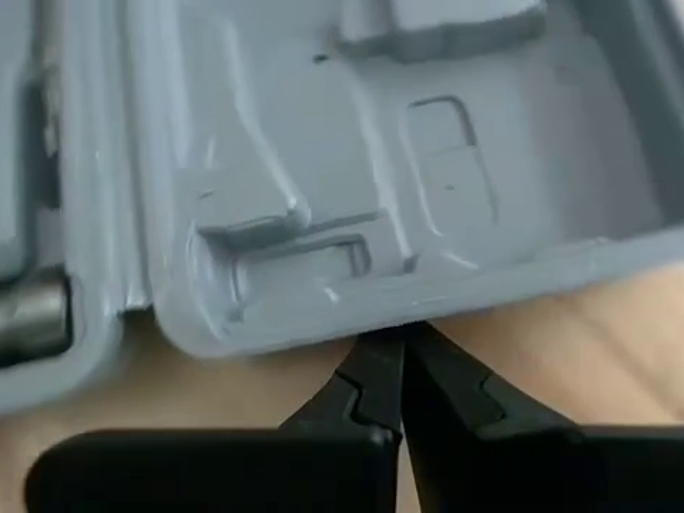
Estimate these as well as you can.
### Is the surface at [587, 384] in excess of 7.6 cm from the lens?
yep

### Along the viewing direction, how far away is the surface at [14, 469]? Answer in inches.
4.4 in

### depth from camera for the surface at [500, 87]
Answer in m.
0.129 m

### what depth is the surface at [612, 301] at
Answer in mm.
108 mm

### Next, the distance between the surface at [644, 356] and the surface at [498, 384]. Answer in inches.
2.2 in

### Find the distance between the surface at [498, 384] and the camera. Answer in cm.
7.0 cm

